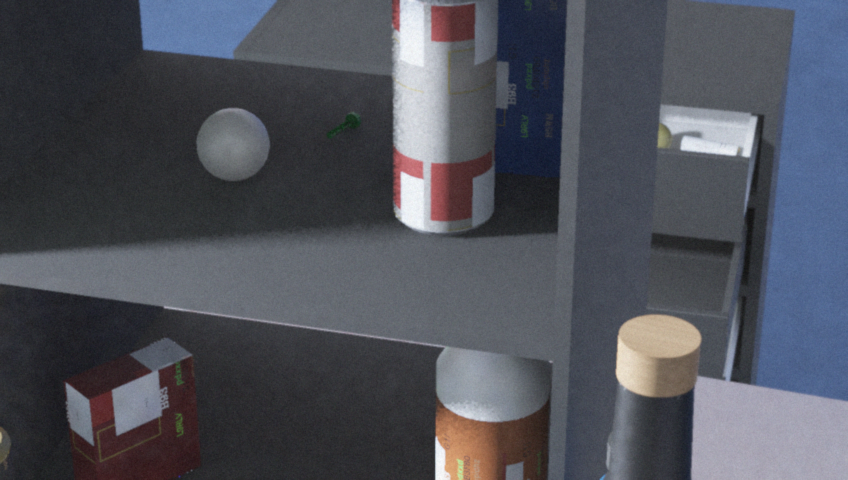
**Question:** Can you tell how much farther the camera is from the point at (675, 67) than from the box at (135, 416) (centimetres)?
**Answer:** 115cm

**Question:** Can you tell how much farther the camera is from the point at (787, 199) than from the bottle at (491, 416) (centimetres)?
**Answer:** 229cm

**Question:** Can you tell how much farther the camera is from the bolt at (349, 122) than from the point at (433, 30) (centimetres)?
**Answer:** 17cm

**Question:** Can you tell how much farther the camera is from the point at (184, 48) than from the point at (423, 357) (centimetres)?
**Answer:** 268cm

**Question:** Find the distance between the ball at (233, 144) and the camera. Measure in centimetres.
**Answer:** 97cm

